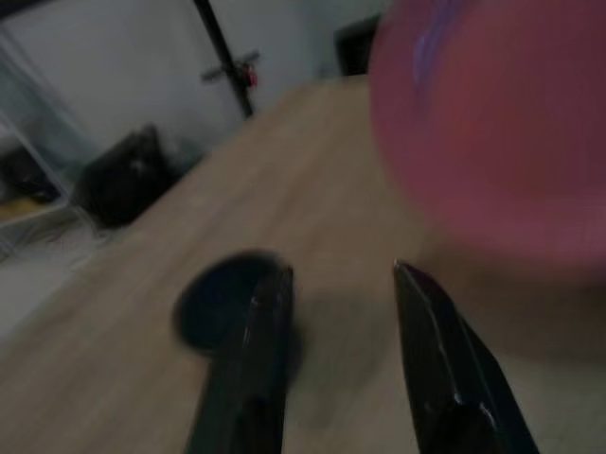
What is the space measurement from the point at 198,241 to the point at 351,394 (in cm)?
26.9

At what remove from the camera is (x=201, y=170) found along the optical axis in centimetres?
62.3

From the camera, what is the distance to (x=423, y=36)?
11.24 inches

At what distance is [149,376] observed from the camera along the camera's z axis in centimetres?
32.3

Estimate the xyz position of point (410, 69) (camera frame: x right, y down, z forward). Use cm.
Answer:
(8.0, -11.5, 28.5)

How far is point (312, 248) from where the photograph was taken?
1.321 ft

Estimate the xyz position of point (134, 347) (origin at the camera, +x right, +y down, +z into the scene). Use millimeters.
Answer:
(-158, 117, 354)

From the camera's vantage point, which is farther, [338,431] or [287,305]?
[338,431]

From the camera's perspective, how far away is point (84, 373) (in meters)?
0.34

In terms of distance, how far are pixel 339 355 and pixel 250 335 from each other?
0.792ft

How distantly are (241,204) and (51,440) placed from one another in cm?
30.7

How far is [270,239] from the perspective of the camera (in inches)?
16.98

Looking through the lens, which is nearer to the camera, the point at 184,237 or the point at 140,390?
the point at 140,390

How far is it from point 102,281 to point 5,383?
129mm

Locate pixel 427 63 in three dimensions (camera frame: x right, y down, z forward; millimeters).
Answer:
(93, -119, 285)

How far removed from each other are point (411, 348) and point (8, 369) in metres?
0.43

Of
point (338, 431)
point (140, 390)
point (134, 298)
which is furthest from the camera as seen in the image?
point (134, 298)

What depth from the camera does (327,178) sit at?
505 millimetres

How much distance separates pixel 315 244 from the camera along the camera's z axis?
407 millimetres

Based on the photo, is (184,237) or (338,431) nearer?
(338,431)

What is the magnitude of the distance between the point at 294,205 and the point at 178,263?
6.02 inches

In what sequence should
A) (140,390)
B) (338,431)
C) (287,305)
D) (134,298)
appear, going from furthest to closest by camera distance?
(134,298), (140,390), (338,431), (287,305)

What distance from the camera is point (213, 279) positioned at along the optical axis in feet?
1.04
